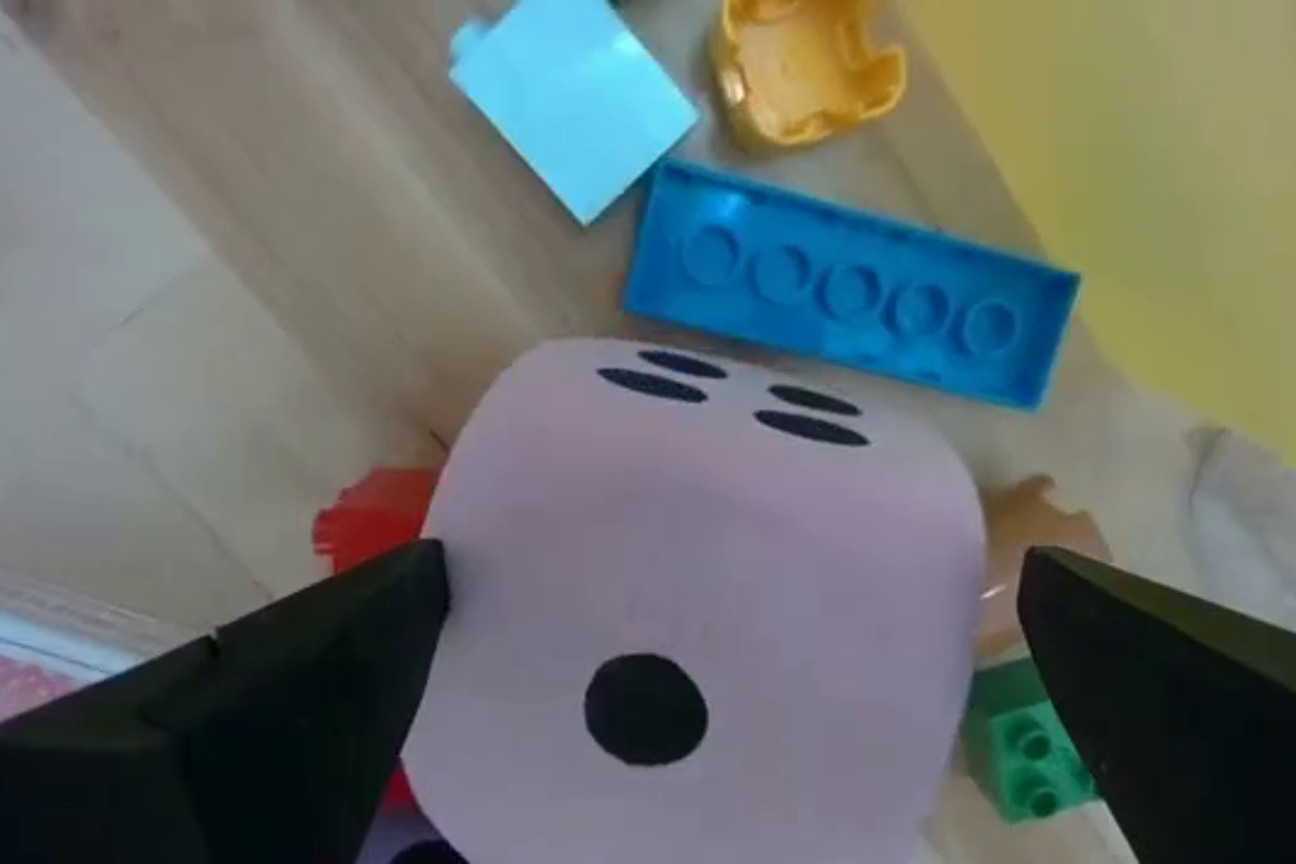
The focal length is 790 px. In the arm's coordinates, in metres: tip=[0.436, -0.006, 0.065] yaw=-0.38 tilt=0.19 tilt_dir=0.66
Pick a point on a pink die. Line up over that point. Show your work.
Pink die: pixel (700, 617)
Spot straight below the gripper: (741, 576)
Gap right in the picture ≈ -0.006 m
Gap up in the picture ≈ -0.004 m
Picture right, in the arm's axes = (cos(yaw), sin(yaw)) = (cos(-0.38), sin(-0.38)) = (0.929, -0.371)
Picture up, in the arm's axes = (-sin(yaw), cos(yaw)) = (0.371, 0.929)
Move = gap right * picture right + gap up * picture up = -0.006 * (0.929, -0.371) + (-0.004) * (0.371, 0.929) = (-0.007, -0.001) m
Target = tip + move = (0.436, -0.006) + (-0.007, -0.001) = (0.429, -0.007) m
Length of the move = sqrt((-0.007)^2 + (-0.001)^2) = 0.007 m
Lined up before moving (within 0.02 m)? 0.007 < 0.02, so yes
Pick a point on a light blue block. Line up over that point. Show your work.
Light blue block: pixel (573, 103)
Spot straight below the gripper: (741, 576)
Gap right in the picture ≈ -0.023 m
Gap up in the picture ≈ 0.073 m
Picture right, in the arm's axes = (cos(yaw), sin(yaw)) = (cos(-0.38), sin(-0.38)) = (0.929, -0.371)
Picture up, in the arm's axes = (-sin(yaw), cos(yaw)) = (0.371, 0.929)
Move = gap right * picture right + gap up * picture up = -0.023 * (0.929, -0.371) + 0.073 * (0.371, 0.929) = (0.006, 0.076) m
Target = tip + move = (0.436, -0.006) + (0.006, 0.076) = (0.442, 0.070) m
Length of the move = sqrt(0.006^2 + 0.076^2) = 0.076 m
Lined up before moving (within 0.02 m)? 0.076 >= 0.02, so no
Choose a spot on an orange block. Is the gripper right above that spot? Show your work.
Orange block: pixel (809, 59)
Spot straight below the gripper: (741, 576)
Gap right in the picture ≈ 0.023 m
Gap up in the picture ≈ 0.081 m
Picture right, in the arm's axes = (cos(yaw), sin(yaw)) = (cos(-0.38), sin(-0.38)) = (0.929, -0.371)
Picture up, in the arm's axes = (-sin(yaw), cos(yaw)) = (0.371, 0.929)
Move = gap right * picture right + gap up * picture up = 0.023 * (0.929, -0.371) + 0.081 * (0.371, 0.929) = (0.051, 0.067) m
Target = tip + move = (0.436, -0.006) + (0.051, 0.067) = (0.487, 0.061) m
Length of the move = sqrt(0.051^2 + 0.067^2) = 0.084 m
Lined up (within 0.02 m)? 0.084 >= 0.02, so no
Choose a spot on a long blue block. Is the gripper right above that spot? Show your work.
Long blue block: pixel (850, 282)
Spot straight below the gripper: (741, 576)
Gap right in the picture ≈ 0.035 m
Gap up in the picture ≈ 0.040 m
Picture right, in the arm's axes = (cos(yaw), sin(yaw)) = (cos(-0.38), sin(-0.38)) = (0.929, -0.371)
Picture up, in the arm's axes = (-sin(yaw), cos(yaw)) = (0.371, 0.929)
Move = gap right * picture right + gap up * picture up = 0.035 * (0.929, -0.371) + 0.040 * (0.371, 0.929) = (0.047, 0.024) m
Target = tip + move = (0.436, -0.006) + (0.047, 0.024) = (0.483, 0.018) m
Length of the move = sqrt(0.047^2 + 0.024^2) = 0.053 m
Lined up (within 0.02 m)? 0.053 >= 0.02, so no
